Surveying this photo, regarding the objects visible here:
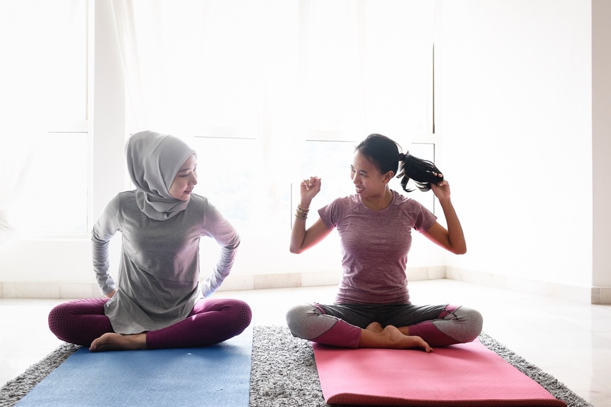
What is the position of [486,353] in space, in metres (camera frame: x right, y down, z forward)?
(0.72, 0.60, 2.19)

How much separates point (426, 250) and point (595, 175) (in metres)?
1.43

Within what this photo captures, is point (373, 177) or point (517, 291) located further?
point (517, 291)

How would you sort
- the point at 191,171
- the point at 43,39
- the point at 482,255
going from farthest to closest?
the point at 482,255 > the point at 43,39 > the point at 191,171

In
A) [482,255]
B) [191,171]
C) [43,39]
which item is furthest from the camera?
[482,255]

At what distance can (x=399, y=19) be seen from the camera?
4.10m

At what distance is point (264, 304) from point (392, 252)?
120 cm

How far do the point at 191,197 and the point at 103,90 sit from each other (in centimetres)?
149

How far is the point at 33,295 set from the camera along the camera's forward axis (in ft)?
11.2

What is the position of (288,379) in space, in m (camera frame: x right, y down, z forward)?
(-0.06, 0.62, 1.90)

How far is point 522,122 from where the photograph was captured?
3.80 meters

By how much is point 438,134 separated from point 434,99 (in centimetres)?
30

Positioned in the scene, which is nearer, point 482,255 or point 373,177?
point 373,177

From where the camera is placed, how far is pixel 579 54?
340cm

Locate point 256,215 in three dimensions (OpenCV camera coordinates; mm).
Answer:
(-354, 86, 3803)

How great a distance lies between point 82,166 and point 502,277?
3120mm

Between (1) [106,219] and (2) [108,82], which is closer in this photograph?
(1) [106,219]

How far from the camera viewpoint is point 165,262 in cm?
227

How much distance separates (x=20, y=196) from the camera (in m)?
3.39

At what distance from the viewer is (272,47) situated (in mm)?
3670

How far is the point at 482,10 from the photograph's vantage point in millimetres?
4129

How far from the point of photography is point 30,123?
129 inches

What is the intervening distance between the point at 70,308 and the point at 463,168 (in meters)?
3.21
